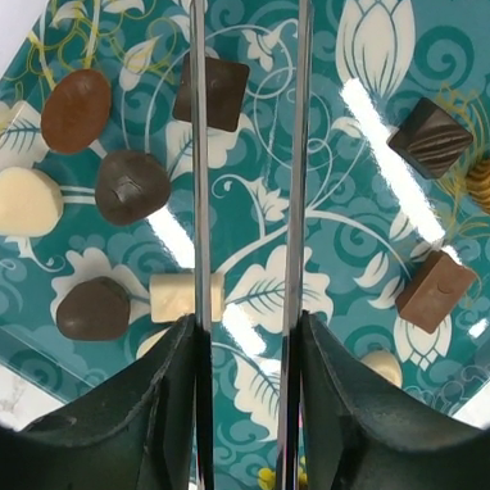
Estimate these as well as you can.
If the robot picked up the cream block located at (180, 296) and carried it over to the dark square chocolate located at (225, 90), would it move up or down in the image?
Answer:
Up
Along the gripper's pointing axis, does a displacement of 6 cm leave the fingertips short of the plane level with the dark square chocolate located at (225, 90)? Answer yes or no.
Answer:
Yes
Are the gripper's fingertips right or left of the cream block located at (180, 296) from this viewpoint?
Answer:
Right
